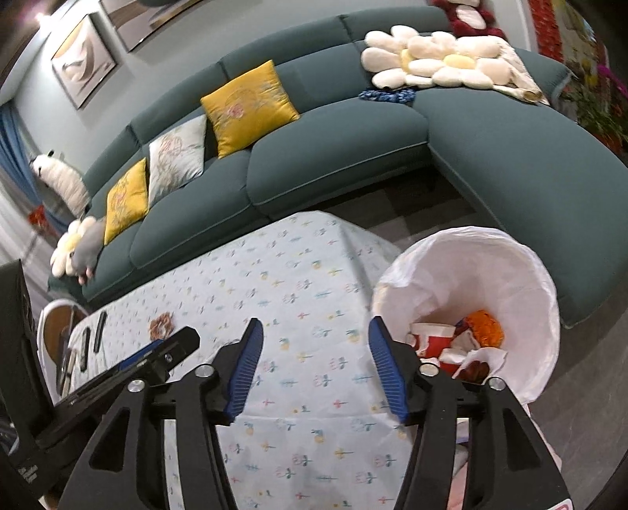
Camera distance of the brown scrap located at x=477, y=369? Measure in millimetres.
310 mm

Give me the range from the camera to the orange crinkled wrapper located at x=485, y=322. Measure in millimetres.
350 mm

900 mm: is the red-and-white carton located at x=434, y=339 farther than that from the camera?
nope

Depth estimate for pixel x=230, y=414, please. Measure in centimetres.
6.6 cm

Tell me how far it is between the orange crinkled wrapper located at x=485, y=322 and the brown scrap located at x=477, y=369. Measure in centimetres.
8.8 cm

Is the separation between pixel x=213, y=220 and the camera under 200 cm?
yep

